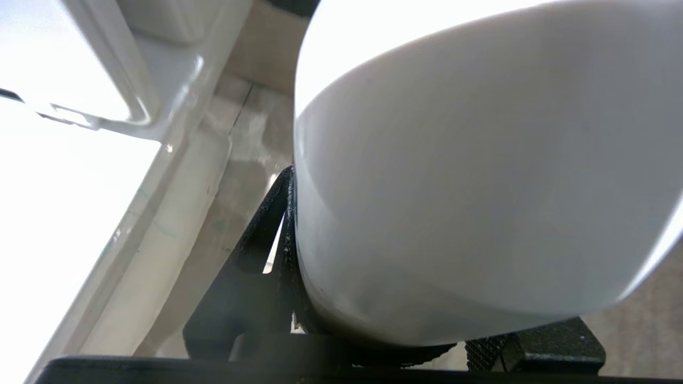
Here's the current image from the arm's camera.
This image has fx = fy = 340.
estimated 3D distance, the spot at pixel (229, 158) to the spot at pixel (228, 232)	6 in.
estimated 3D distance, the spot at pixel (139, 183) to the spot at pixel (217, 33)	6 in.
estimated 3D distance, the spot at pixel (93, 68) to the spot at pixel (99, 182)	4 in.
